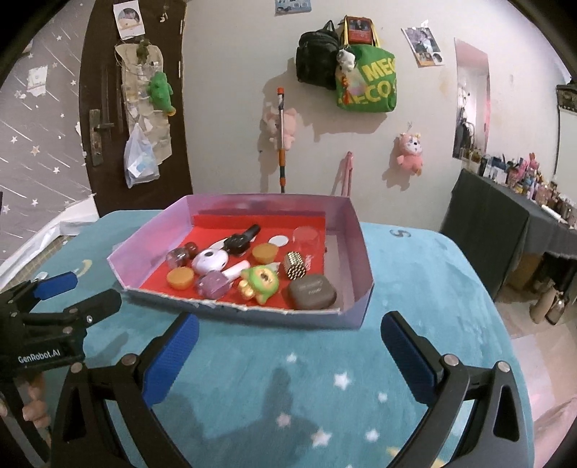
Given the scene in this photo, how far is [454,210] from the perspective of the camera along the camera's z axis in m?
1.131

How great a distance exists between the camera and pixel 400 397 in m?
0.146

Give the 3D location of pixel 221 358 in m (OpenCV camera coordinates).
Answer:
(-0.066, 0.106, 0.192)

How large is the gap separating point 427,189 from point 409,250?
114.1 centimetres

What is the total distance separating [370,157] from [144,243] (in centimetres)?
122.9

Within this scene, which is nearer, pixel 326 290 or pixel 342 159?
pixel 326 290

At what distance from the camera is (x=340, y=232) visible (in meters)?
0.389

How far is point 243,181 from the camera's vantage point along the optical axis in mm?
1367

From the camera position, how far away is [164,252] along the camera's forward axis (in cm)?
33.3

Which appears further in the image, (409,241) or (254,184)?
(254,184)

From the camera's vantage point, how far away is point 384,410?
13.9 cm

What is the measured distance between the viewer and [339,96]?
0.879m

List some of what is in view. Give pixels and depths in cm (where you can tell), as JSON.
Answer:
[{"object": "clear cup", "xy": [305, 236]}, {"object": "green toy", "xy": [260, 283], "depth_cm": 23.8}, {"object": "brown case", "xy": [312, 292], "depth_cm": 24.0}]

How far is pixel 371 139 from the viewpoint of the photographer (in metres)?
1.086

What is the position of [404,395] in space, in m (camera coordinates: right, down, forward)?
(0.104, 0.131, 0.147)

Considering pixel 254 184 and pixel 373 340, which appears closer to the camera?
pixel 373 340

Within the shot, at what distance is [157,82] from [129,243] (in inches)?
41.25

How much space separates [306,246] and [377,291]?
127 mm
